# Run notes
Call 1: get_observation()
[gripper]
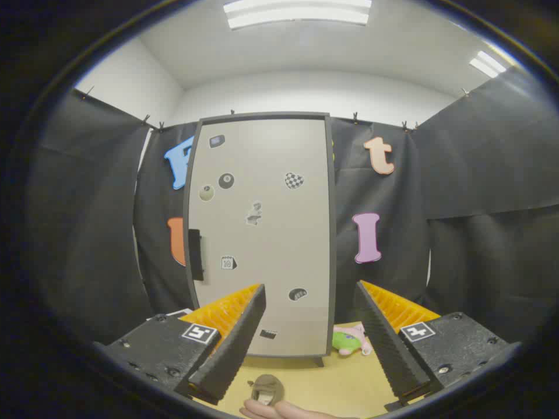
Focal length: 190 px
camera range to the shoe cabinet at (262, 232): 0.45 m.
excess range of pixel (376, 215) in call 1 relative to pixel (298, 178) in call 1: 0.64 m.
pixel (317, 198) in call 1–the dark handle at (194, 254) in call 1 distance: 0.36 m.
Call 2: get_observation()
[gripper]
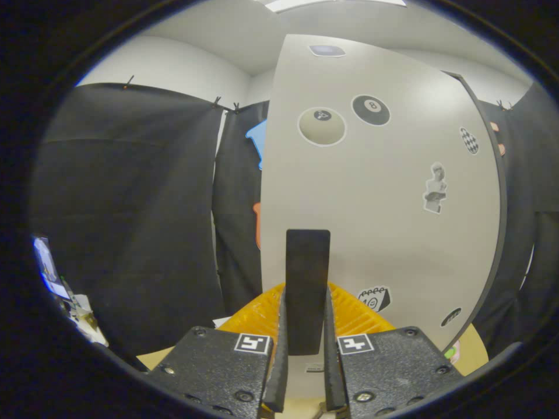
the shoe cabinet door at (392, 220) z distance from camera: 0.16 m.
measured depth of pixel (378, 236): 0.16 m.
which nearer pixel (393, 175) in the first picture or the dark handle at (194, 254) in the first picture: The dark handle at (194, 254) in the first picture.
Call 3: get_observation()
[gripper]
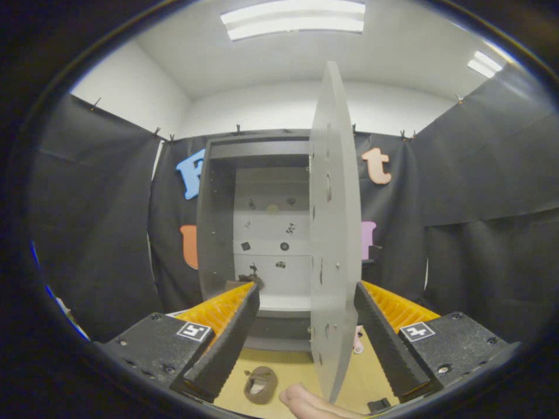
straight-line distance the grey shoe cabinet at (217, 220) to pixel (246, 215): 0.19 m.
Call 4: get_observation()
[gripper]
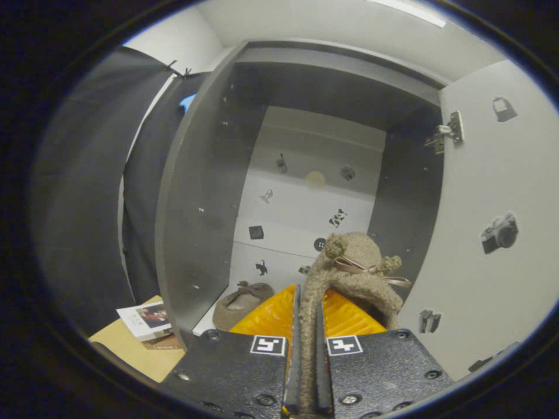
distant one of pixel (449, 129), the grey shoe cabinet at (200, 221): The grey shoe cabinet at (200, 221).
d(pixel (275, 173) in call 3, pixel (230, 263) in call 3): 0.51 m.
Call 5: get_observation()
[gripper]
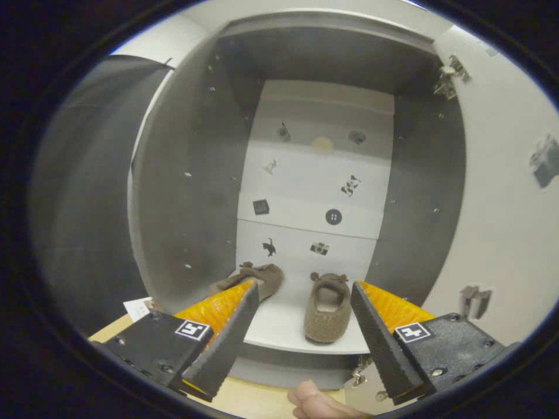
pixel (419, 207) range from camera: 0.24 m.
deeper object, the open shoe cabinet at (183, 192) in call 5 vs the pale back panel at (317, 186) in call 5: The pale back panel.
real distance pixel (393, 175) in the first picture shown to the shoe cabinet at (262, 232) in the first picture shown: 1.02 m.
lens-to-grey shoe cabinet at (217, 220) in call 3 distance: 0.70 m.
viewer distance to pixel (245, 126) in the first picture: 0.49 m.
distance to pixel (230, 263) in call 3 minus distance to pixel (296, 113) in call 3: -0.56 m.
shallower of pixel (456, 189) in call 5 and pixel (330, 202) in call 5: Pixel (456, 189) in call 5.
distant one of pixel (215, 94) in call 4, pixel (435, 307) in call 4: Pixel (215, 94) in call 4.
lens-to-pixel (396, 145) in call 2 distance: 0.16 m.
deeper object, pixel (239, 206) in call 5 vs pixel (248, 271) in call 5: Pixel (239, 206) in call 5.
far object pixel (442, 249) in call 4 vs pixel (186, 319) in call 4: Pixel (186, 319) in call 4.
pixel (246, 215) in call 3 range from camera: 0.87 m.
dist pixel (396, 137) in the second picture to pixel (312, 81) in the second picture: 0.12 m.
